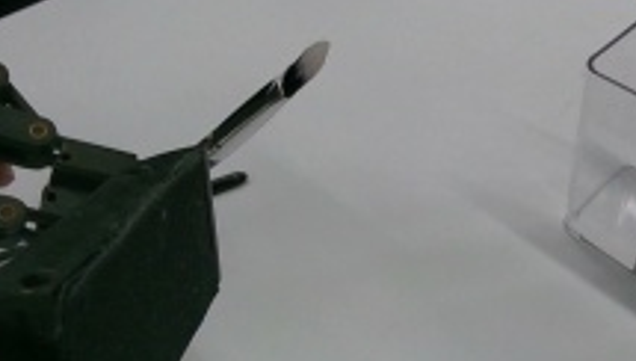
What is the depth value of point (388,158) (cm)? 35.0
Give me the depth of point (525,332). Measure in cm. 27.0
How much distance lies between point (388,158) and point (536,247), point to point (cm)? 9.5
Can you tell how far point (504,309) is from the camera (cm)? 27.8
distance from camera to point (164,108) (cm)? 41.1
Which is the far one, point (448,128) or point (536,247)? point (448,128)
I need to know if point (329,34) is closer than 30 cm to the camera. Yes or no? No
